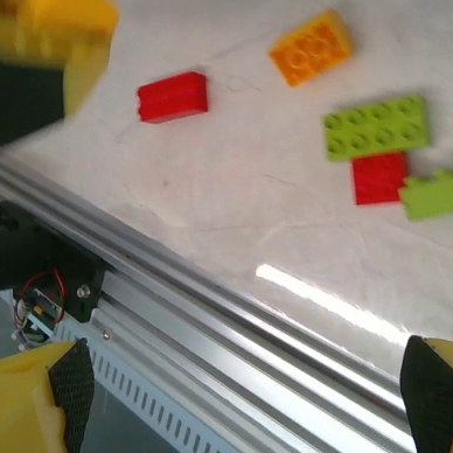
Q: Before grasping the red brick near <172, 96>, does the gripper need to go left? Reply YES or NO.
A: YES
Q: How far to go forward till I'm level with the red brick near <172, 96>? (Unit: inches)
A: 12.2in
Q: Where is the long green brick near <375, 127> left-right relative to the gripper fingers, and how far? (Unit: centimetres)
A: right by 8.3cm
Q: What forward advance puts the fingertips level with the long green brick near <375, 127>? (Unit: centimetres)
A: 20.6cm
